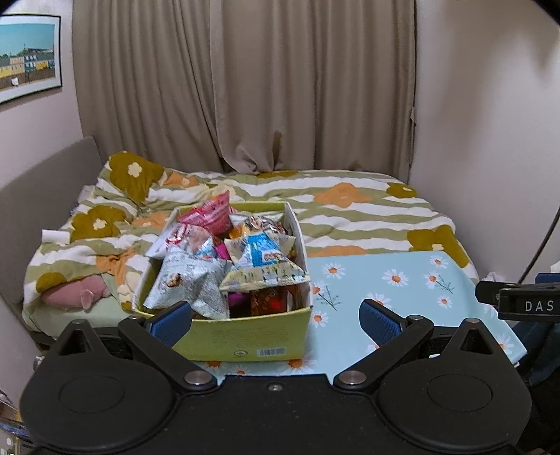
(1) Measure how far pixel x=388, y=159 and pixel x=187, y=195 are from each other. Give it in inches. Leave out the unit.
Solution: 50.6
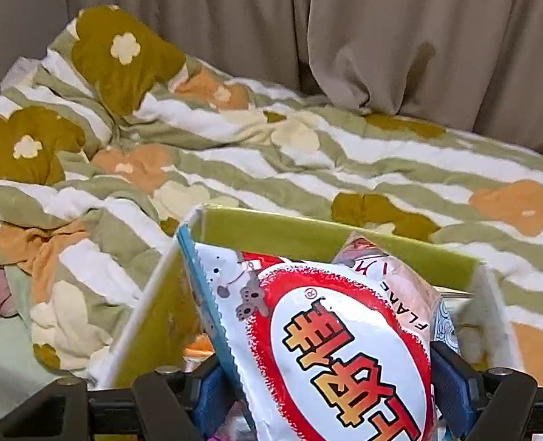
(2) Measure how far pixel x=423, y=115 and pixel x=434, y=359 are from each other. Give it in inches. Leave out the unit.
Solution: 52.3
